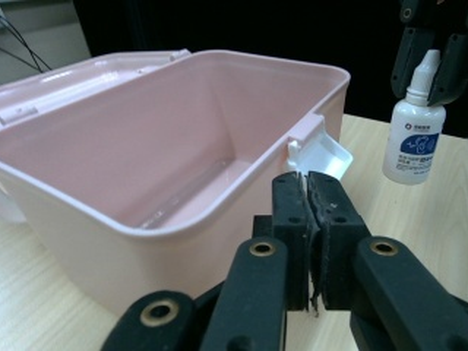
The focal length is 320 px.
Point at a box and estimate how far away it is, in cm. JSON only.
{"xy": [135, 171], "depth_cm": 28.2}
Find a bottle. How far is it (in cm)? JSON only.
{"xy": [416, 123], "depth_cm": 19.3}
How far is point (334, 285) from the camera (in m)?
0.08
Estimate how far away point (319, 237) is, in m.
0.08
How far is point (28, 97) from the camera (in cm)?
32.5
